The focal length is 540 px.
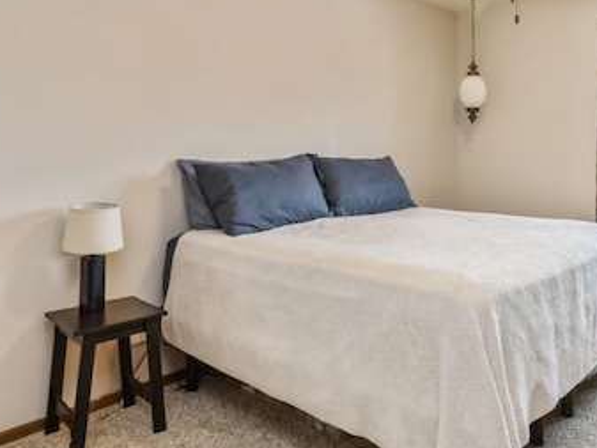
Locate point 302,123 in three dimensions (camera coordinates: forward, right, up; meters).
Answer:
(3.51, 0.04, 0.66)

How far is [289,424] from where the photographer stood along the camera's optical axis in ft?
8.14

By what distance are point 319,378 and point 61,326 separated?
1.08m

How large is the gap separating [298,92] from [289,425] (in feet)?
6.48

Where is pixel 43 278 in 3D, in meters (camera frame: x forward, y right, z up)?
(2.61, -1.07, -0.22)

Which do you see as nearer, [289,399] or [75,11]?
[289,399]

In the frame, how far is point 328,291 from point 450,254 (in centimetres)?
50

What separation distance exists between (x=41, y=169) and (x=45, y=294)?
0.55 m

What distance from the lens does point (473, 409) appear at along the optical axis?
5.02ft

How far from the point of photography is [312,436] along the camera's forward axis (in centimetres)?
235

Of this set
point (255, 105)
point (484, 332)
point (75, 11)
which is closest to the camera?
point (484, 332)

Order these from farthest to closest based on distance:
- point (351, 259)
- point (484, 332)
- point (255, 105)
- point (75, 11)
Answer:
1. point (255, 105)
2. point (75, 11)
3. point (351, 259)
4. point (484, 332)

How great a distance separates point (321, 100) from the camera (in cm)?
361

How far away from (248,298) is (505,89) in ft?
10.2

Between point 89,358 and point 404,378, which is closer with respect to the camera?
point 404,378

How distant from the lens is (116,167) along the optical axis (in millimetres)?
2773

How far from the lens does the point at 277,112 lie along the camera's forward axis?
3369mm

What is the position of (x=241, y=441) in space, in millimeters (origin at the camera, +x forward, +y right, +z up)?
(2365, -205, -874)

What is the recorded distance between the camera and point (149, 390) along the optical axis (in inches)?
102

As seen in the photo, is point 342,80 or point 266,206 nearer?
point 266,206

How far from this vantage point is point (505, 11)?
4.24m

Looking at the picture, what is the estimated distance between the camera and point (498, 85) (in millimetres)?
4351

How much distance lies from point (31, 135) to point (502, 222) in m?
2.26
